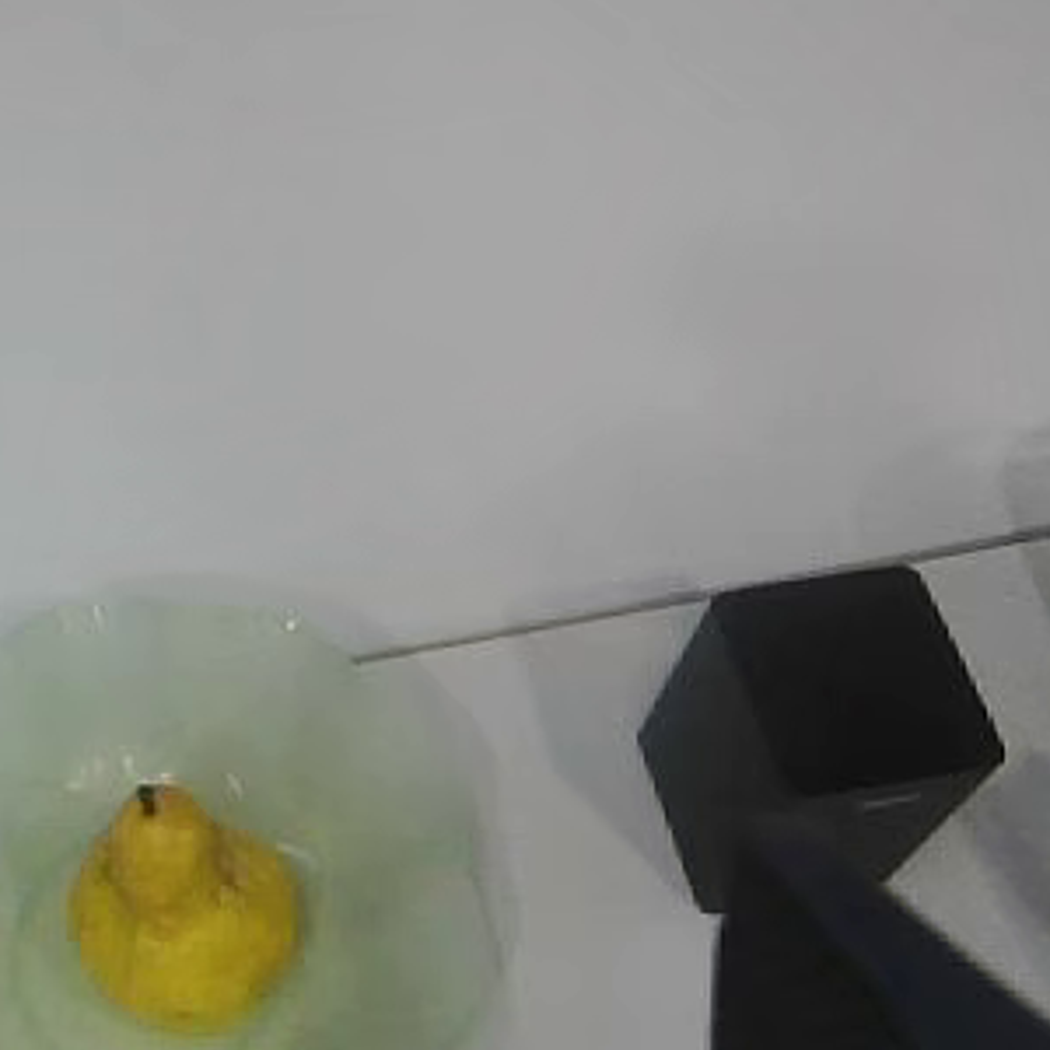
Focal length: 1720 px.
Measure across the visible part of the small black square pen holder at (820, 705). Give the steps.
Actual size ≈ 11.9 cm
Edges: (656, 789), (969, 676)
Size in the image = √((969 - 656)² + (789 - 676)²) = 333 px
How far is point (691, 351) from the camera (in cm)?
75.4
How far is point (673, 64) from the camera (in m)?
0.855
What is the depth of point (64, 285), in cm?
74.7
